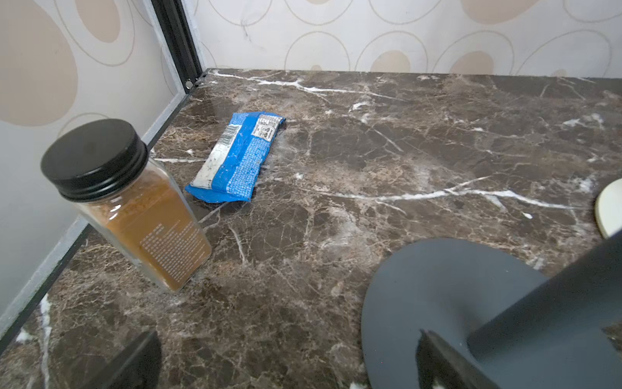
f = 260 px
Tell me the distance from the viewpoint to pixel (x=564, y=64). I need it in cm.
38.3cm.
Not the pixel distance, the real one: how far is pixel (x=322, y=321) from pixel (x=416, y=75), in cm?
33.0cm.
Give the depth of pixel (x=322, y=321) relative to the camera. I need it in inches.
6.6in.
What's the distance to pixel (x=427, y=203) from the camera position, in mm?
228mm.
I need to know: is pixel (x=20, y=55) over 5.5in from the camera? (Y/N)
Y.
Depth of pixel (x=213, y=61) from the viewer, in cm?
42.7cm.
